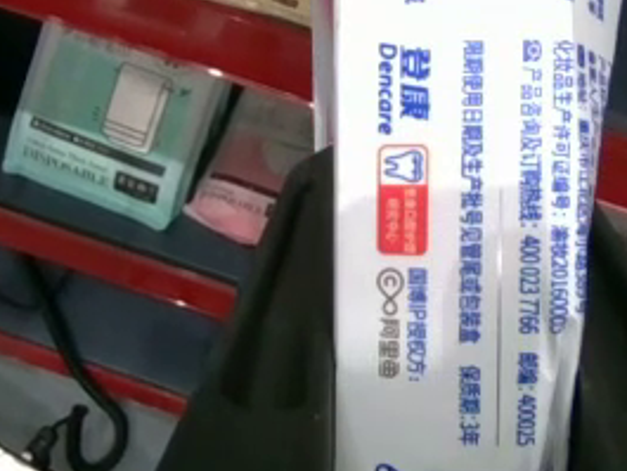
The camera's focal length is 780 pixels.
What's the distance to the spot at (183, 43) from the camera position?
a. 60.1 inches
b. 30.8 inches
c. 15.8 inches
c.

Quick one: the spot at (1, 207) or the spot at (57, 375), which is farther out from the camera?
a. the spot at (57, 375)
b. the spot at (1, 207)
a.

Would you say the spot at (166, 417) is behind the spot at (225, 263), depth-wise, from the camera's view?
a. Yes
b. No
a.

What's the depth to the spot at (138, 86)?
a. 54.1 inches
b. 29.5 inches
b.

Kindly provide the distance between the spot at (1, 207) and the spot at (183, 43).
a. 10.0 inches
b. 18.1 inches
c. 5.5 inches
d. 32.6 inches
b.

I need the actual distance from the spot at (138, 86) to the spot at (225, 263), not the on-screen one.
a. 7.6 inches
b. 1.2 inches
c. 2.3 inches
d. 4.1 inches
a.

